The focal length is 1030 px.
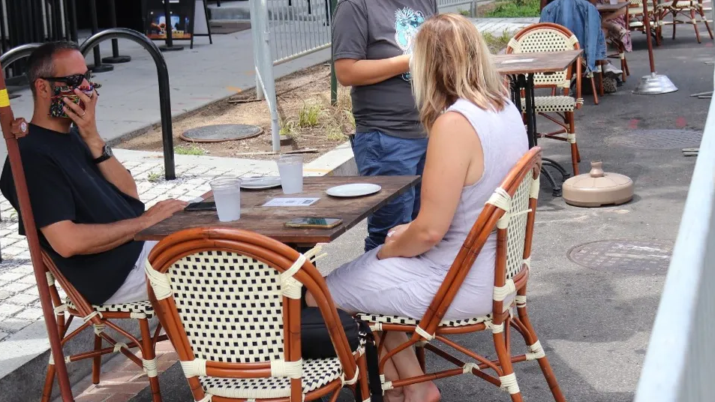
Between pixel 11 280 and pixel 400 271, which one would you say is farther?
pixel 11 280

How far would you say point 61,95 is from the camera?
4.01 metres

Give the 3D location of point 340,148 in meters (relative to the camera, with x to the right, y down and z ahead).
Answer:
(-0.14, -0.43, 8.48)

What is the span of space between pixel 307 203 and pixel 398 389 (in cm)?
79

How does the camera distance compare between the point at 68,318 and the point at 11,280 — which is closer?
the point at 68,318

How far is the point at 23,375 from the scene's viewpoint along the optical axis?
4217 millimetres

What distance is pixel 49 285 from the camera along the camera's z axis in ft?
13.5

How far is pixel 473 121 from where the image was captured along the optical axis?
3.58 metres

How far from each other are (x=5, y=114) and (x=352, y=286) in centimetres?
136

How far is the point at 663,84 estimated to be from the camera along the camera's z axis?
36.7ft

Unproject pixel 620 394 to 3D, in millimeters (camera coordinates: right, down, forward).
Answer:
(1061, 780, 4184)

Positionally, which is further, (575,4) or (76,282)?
(575,4)

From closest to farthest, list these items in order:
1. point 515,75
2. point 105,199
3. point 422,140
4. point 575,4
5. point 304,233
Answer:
point 304,233 → point 105,199 → point 422,140 → point 515,75 → point 575,4

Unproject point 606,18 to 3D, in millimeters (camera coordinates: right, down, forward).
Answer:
(2889, -2119, 11977)

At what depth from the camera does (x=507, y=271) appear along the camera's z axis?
3665 mm

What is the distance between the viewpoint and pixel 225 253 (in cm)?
304

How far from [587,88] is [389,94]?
7253mm

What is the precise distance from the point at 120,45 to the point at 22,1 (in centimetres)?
387

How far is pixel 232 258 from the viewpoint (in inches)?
120

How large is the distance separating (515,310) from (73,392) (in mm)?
1951

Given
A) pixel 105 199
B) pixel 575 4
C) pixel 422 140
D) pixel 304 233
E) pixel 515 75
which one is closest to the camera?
pixel 304 233

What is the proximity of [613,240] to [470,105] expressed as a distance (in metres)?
2.98

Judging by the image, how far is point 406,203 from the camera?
4752 mm
